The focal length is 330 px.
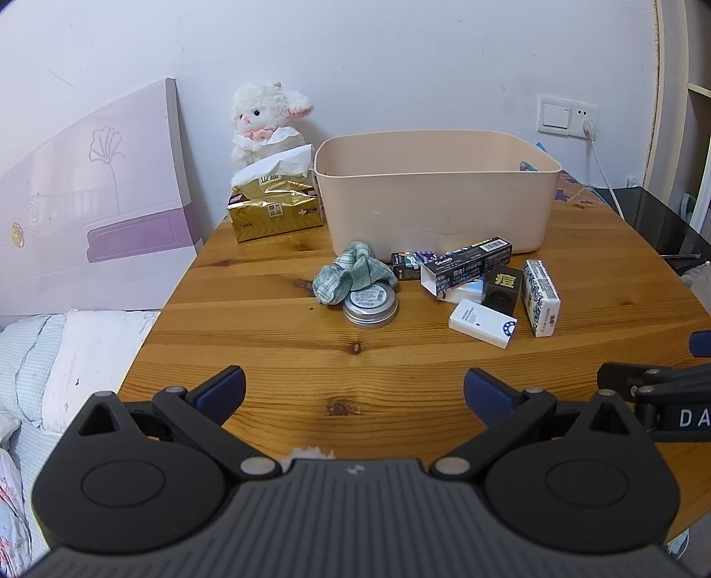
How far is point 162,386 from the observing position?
28.0 cm

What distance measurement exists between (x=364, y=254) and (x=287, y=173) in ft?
0.721

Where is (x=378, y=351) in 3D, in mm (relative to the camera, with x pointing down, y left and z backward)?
(56, -20, -297)

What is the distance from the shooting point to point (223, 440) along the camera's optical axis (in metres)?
0.067

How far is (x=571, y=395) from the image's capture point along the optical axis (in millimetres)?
229

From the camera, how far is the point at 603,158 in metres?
0.625

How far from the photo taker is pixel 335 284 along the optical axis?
31.6cm

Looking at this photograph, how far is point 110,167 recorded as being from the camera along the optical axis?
1.896 feet

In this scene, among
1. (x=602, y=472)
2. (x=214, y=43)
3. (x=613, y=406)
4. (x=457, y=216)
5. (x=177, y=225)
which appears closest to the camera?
(x=602, y=472)

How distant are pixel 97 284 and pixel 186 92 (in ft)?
1.901

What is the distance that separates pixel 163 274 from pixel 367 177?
63.5 centimetres

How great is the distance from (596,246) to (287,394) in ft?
1.509

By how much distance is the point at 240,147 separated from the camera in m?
0.545

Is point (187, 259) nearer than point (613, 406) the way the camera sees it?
No

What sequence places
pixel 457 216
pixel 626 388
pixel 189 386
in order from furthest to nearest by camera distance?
pixel 457 216, pixel 189 386, pixel 626 388

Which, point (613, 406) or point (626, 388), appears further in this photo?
point (626, 388)

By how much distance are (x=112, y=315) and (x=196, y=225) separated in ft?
1.372

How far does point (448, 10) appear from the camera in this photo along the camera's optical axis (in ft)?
1.514

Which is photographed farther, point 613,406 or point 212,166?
point 212,166

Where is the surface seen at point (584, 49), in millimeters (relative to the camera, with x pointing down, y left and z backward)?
(-542, -515, -462)

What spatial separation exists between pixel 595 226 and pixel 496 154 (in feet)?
0.683

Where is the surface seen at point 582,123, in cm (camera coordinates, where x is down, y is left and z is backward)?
(-39.1, -53.5, -57.6)

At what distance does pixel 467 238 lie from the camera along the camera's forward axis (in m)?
0.362
